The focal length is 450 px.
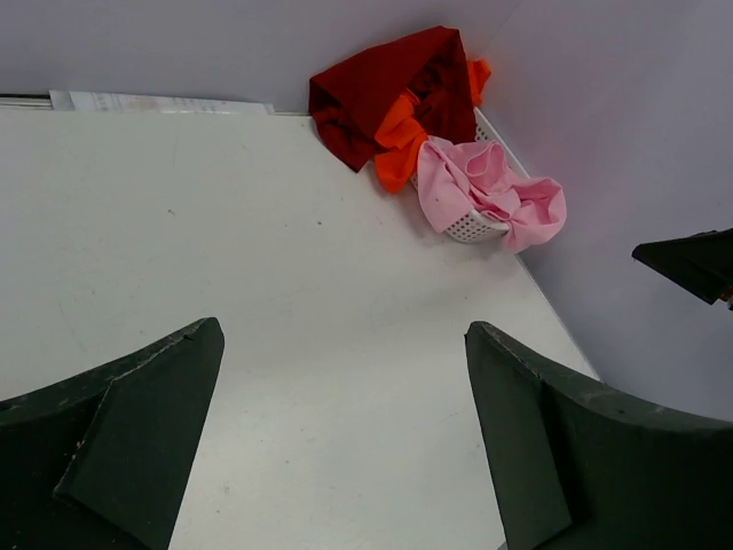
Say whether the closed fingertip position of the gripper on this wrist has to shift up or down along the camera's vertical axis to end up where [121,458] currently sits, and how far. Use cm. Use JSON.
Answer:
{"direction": "down", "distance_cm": 2.0}

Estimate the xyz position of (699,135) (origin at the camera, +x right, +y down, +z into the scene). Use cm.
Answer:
(51.2, -21.5, 66.7)

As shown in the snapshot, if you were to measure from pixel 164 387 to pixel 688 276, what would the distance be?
18.05 inches

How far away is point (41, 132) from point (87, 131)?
49 millimetres

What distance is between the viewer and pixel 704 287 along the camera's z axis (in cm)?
39.7

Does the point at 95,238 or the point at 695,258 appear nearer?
the point at 695,258

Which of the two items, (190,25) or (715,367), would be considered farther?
(715,367)

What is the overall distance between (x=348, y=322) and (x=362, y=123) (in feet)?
1.195

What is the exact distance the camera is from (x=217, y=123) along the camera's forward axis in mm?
672

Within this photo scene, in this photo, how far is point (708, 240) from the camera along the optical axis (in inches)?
15.63

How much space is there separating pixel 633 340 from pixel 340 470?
0.602 m

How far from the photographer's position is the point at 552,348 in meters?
0.774

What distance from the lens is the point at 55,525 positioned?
0.241 feet

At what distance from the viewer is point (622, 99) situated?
0.733 metres

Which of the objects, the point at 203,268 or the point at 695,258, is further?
the point at 203,268

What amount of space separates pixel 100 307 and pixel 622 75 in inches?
32.69

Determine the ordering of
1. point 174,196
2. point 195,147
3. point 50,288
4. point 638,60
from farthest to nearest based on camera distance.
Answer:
point 638,60, point 195,147, point 174,196, point 50,288

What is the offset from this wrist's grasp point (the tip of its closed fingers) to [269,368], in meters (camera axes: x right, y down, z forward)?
(-0.095, 0.085, 0.363)

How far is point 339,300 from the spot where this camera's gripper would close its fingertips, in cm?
46.1

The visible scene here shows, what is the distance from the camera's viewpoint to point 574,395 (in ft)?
0.273

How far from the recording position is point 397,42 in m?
0.749

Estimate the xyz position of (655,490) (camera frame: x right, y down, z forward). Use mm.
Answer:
(38, 27, 57)

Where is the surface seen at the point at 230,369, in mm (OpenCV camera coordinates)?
(-139, 98, 491)

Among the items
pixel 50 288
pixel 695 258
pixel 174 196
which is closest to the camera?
pixel 695 258

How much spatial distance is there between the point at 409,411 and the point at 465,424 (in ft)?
0.290

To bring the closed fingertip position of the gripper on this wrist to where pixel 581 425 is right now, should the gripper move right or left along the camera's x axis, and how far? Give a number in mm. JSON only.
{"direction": "right", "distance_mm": 42}

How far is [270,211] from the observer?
0.633 meters
